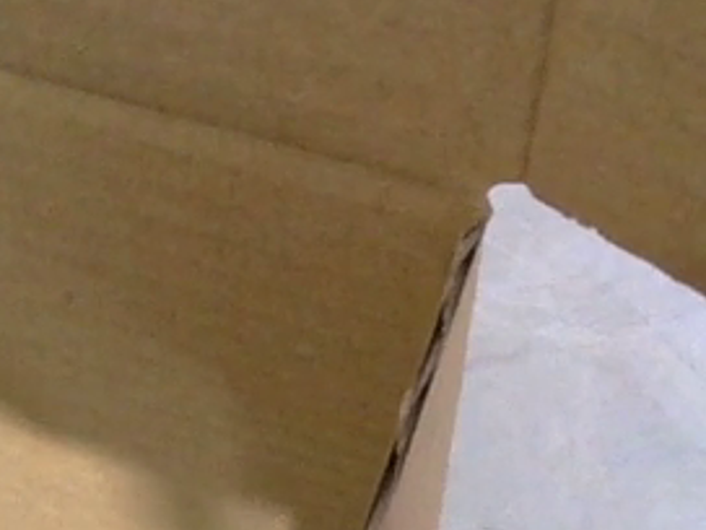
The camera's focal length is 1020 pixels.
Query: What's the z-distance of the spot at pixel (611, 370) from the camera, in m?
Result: 0.290
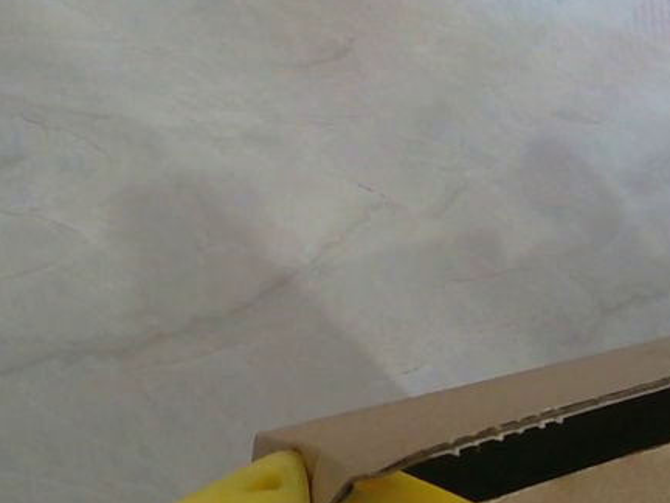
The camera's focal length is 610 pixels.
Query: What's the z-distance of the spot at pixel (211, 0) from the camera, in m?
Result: 0.423
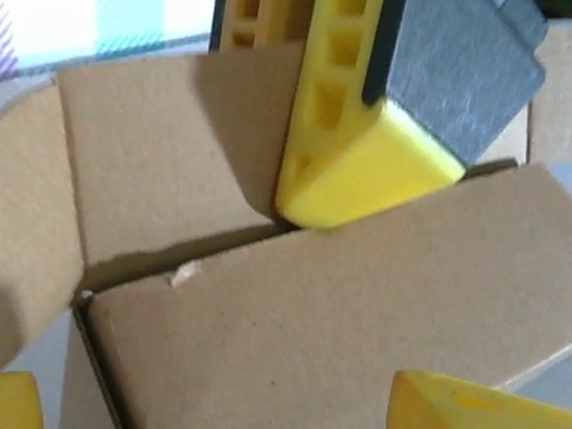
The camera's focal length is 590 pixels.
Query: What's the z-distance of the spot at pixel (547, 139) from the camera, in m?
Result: 0.180
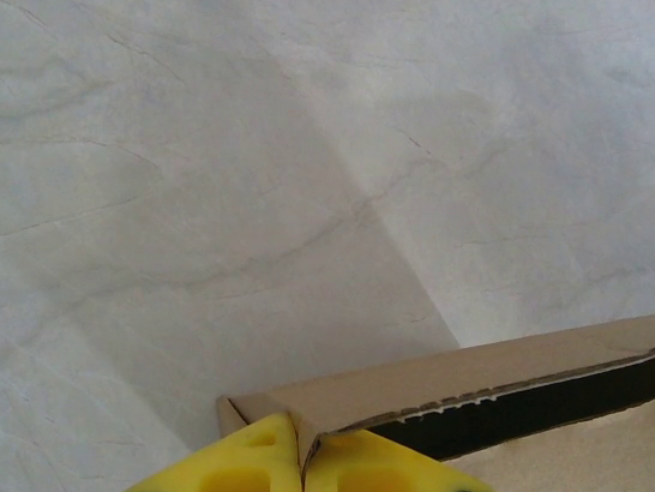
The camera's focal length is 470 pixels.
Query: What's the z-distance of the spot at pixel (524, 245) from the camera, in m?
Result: 0.325
